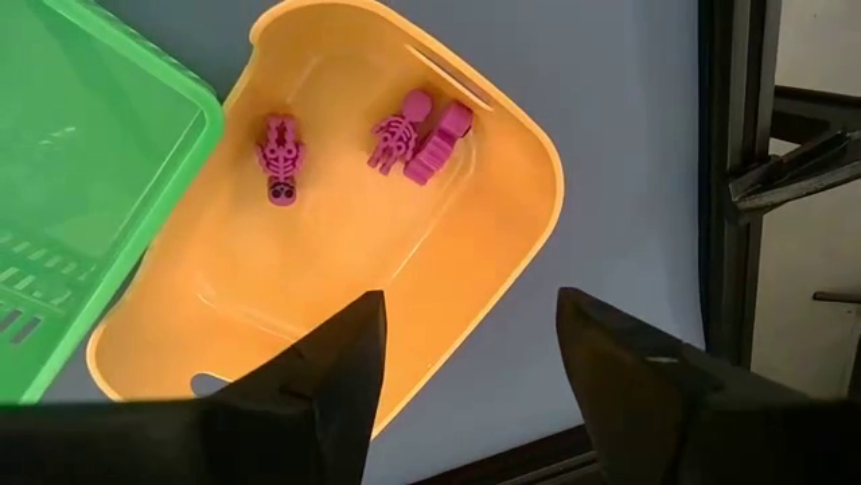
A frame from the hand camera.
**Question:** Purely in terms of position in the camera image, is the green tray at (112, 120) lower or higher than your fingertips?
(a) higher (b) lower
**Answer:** a

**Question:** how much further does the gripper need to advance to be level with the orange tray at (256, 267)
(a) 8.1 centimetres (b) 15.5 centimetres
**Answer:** a

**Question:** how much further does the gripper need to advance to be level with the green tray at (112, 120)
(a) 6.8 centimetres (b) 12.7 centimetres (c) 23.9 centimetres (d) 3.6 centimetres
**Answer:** a

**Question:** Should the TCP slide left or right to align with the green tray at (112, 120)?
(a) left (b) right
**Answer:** a

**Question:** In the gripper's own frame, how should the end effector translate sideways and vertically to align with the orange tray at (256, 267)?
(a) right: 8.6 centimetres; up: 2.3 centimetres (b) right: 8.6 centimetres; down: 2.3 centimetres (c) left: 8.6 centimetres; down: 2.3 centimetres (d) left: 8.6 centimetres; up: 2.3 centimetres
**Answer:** c

